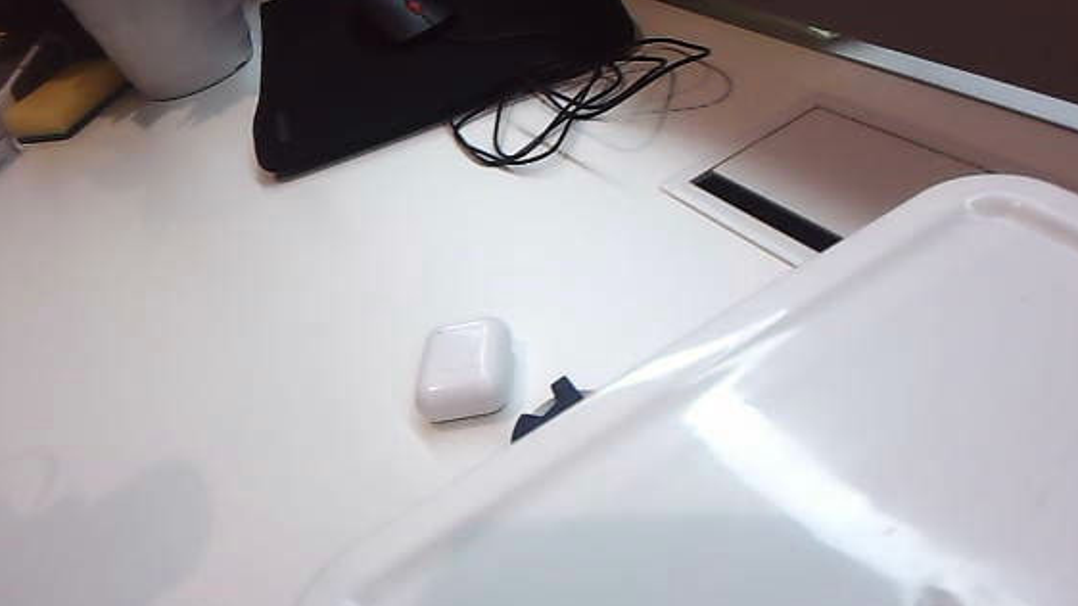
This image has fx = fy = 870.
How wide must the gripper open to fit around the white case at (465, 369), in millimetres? ~44 millimetres
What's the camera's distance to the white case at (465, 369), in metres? ~0.398 metres
